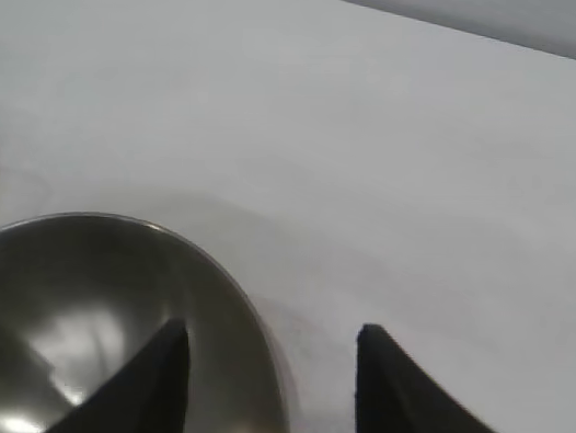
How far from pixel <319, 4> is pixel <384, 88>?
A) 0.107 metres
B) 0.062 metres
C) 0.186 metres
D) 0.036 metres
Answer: A) 0.107 metres
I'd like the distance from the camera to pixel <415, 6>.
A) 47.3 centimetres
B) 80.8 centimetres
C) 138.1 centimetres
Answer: A) 47.3 centimetres
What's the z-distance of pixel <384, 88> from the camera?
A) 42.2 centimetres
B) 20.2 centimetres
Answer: A) 42.2 centimetres
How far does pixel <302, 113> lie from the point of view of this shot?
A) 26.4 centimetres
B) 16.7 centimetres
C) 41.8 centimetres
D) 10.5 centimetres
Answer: C) 41.8 centimetres
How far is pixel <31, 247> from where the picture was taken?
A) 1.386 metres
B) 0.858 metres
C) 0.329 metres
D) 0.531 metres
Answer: C) 0.329 metres
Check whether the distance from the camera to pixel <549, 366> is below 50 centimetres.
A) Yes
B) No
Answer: A) Yes
